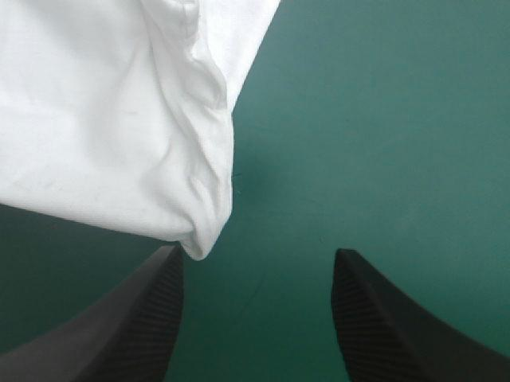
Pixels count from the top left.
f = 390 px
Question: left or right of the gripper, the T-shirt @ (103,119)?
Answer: left

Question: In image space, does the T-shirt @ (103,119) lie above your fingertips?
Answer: yes

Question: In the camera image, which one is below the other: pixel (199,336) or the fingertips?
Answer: pixel (199,336)

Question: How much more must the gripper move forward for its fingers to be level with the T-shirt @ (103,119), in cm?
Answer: 9.6 cm

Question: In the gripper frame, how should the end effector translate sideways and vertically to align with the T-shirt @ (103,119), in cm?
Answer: left: 7.9 cm, up: 2.7 cm

